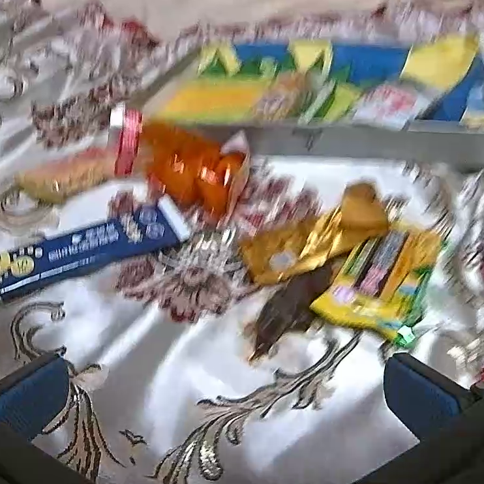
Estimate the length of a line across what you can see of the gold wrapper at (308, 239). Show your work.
Physical span ≈ 9.5 cm
Endpoints: (248, 270), (380, 203)
Apparent span = √((380 - 248)² + (270 - 203)²) = 148 px
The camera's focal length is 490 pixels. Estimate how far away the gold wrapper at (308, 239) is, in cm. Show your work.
Distance = focal length × physical span / apparent span = 490 × 9.5 / 148 = 31.5 cm
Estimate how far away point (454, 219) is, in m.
0.319
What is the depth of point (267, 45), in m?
0.592
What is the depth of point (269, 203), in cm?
34.9
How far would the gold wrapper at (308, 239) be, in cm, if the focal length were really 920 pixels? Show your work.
Distance = focal length × physical span / apparent span = 920 × 9.5 / 148 = 59.1 cm
